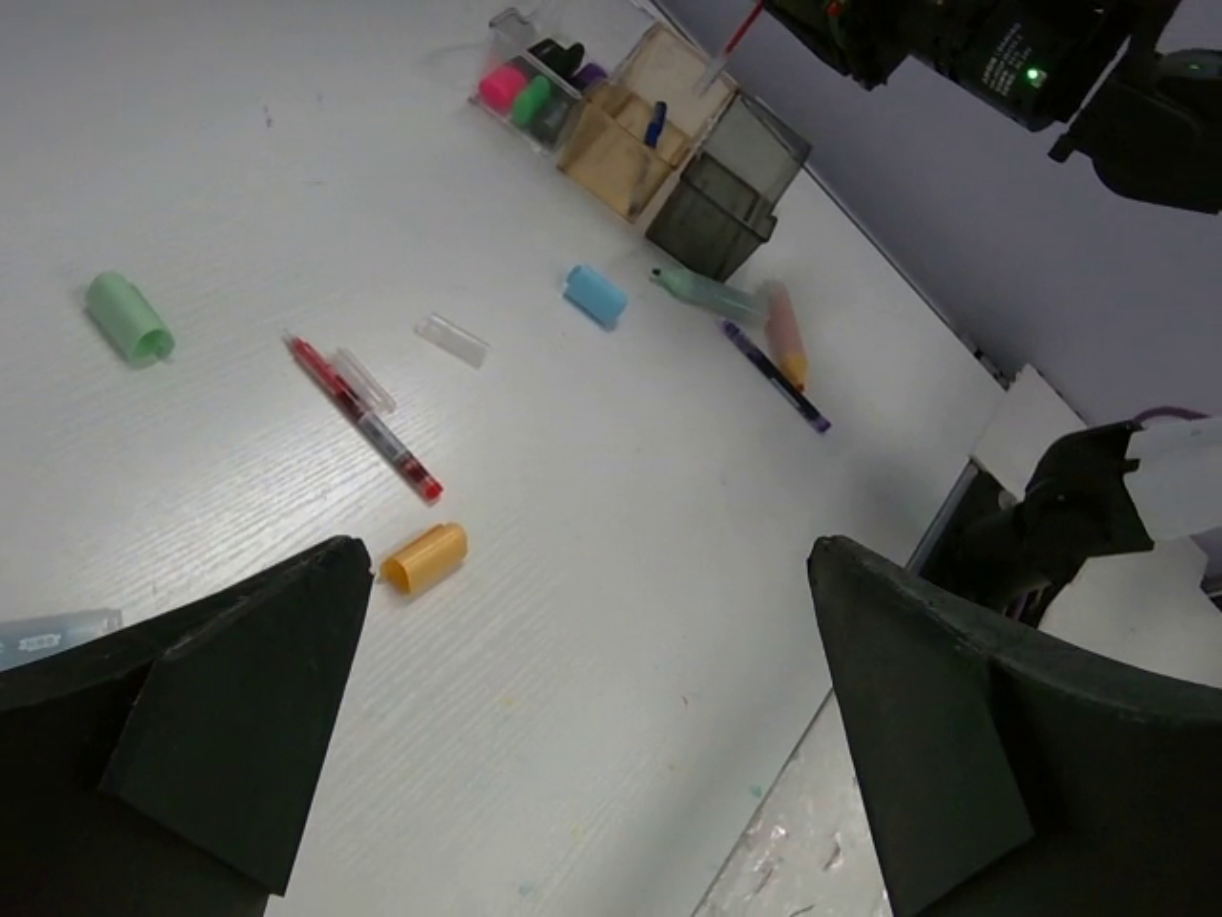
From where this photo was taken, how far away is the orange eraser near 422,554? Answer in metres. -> 0.365 metres.
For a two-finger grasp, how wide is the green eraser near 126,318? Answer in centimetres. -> 2.7 centimetres.
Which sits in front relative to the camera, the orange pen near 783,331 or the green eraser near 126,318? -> The green eraser.
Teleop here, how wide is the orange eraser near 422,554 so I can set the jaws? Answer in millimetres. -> 25 millimetres.
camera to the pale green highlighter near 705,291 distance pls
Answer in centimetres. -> 56.7 centimetres.
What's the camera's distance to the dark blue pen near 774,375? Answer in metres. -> 0.571 metres.
